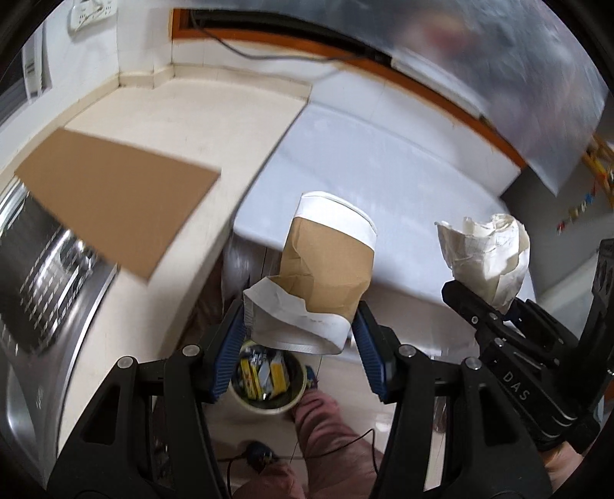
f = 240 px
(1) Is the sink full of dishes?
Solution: No, no dishes can be seen in the visible part of the sink.
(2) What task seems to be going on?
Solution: Someone seems to be using hand-held grippers to pick up used paper items, perhaps to throw them away.
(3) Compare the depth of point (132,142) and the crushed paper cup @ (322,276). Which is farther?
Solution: Point (132,142) is further away.
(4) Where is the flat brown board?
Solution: On the counter, next to the sink
